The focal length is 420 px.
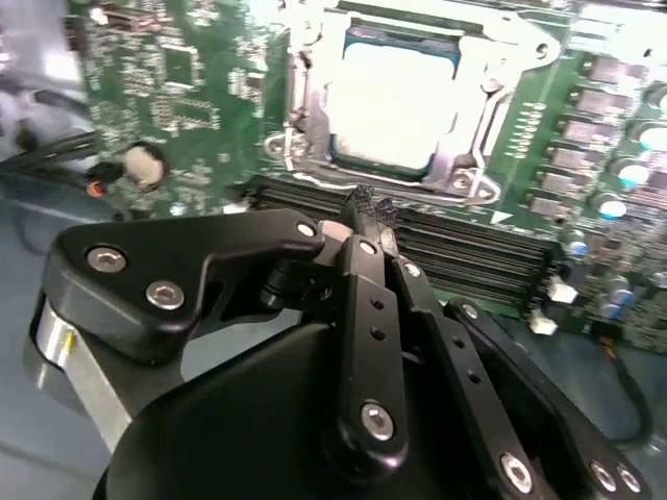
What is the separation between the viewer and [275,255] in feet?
0.332

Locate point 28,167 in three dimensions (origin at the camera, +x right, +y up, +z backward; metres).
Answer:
(-0.173, 0.046, -0.233)

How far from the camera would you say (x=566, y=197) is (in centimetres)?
16.5

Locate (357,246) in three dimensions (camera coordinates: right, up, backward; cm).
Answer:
(0.7, 0.0, -11.7)

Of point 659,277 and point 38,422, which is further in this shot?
point 659,277

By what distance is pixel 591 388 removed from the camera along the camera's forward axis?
177mm

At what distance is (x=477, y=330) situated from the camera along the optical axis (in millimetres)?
111

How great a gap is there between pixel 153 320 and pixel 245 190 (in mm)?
126

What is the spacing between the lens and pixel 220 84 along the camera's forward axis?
176mm

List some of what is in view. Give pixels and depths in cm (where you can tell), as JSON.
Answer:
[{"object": "thin wire lever", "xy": [296, 98]}, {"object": "cpu cover", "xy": [474, 114], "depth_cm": 15.3}]

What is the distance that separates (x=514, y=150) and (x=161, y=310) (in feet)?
0.475

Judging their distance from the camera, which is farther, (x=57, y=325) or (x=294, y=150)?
(x=294, y=150)

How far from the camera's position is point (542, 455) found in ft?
0.282

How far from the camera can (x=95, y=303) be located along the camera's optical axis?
0.067 meters

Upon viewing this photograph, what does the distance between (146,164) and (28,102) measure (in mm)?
86

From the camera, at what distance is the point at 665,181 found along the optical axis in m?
0.154

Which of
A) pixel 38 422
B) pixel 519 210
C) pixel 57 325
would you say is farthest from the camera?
pixel 519 210

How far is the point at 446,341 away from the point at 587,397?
0.125 m
